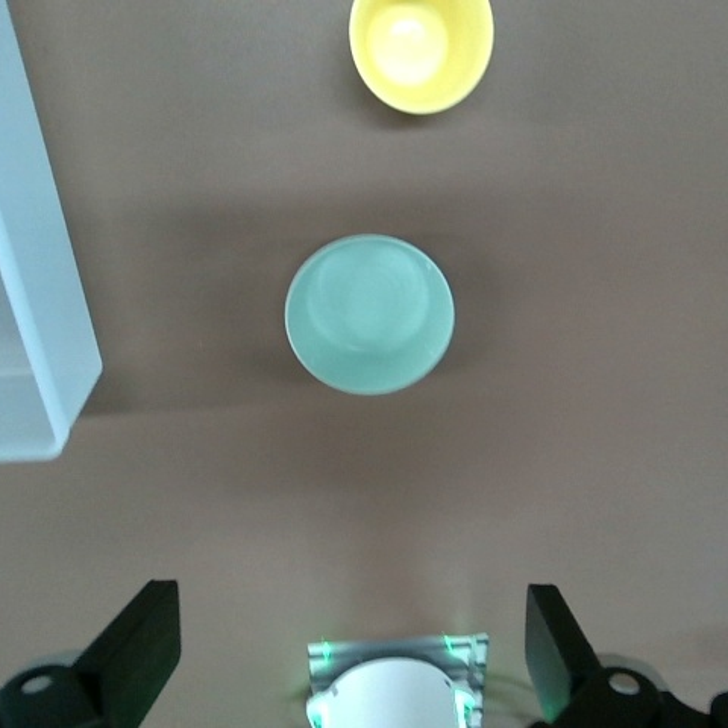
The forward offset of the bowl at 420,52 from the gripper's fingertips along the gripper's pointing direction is 9.4 in.
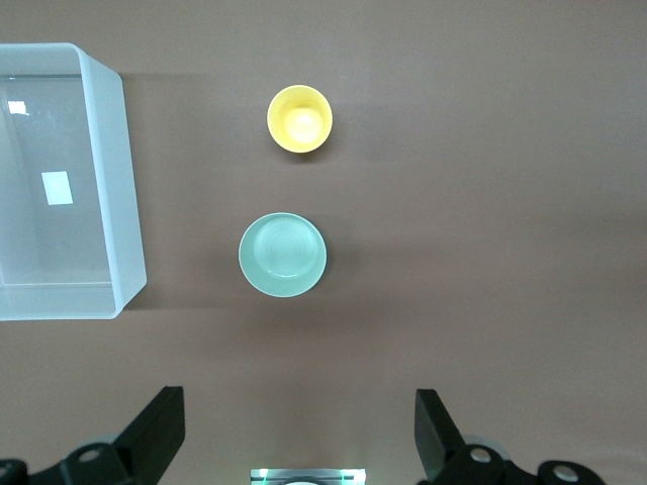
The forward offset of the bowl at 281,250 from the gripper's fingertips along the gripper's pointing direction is 16.8 in.
